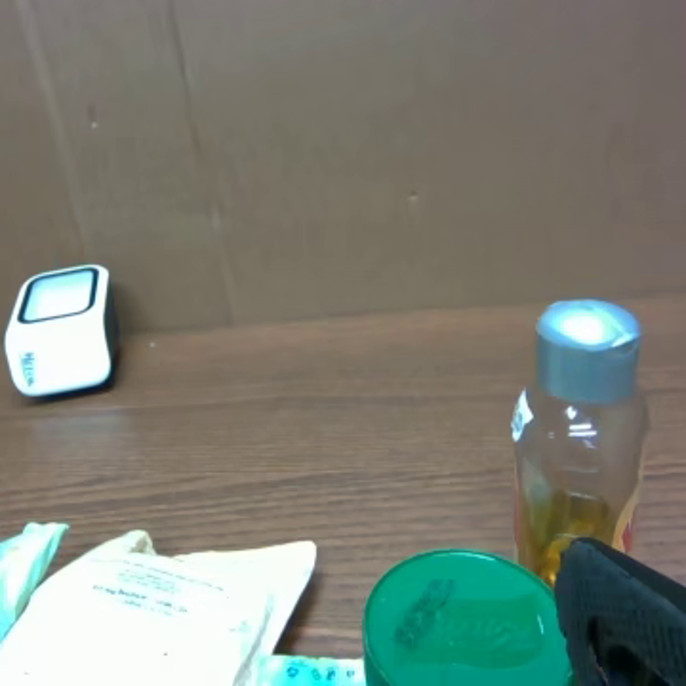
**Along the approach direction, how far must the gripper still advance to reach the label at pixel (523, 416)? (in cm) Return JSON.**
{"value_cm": 11.9}

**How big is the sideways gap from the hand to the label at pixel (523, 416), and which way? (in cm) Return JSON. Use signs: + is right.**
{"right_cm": 9.3}

